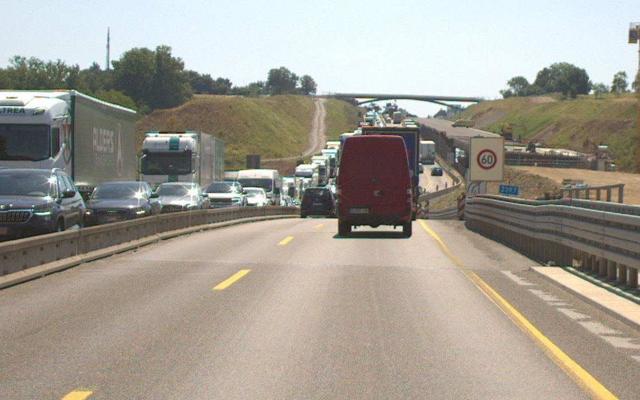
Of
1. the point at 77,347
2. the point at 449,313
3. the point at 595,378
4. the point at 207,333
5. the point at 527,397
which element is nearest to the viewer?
the point at 527,397

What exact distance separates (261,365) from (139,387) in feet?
6.07

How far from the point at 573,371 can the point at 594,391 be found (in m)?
1.44

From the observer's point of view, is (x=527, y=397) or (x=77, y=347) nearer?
(x=527, y=397)

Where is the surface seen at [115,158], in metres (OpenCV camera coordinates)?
(-6.28, -1.24, 59.26)

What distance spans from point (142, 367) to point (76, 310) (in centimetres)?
631

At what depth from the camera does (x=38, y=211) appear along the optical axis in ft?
114

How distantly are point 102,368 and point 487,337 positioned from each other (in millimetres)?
4559

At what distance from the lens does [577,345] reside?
1761cm

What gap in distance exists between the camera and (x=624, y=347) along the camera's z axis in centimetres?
1761

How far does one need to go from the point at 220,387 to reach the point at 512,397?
2.14m

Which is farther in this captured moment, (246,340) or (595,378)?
(246,340)

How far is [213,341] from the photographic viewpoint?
17.7 metres

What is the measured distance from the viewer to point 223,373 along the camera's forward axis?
592 inches

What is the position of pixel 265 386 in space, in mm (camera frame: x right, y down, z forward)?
(-402, 1350, 14110)

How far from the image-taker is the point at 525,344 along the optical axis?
17.7m

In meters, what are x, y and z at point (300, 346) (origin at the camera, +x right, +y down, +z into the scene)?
(-0.18, 1.32, 17.41)

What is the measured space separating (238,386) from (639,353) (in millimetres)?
4441

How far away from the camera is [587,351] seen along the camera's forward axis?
17.2 metres

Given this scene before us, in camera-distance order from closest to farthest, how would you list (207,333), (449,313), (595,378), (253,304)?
(595,378) < (207,333) < (449,313) < (253,304)

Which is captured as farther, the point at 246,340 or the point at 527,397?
the point at 246,340

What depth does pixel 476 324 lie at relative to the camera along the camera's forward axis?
20131 millimetres

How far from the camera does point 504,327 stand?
19.7 meters
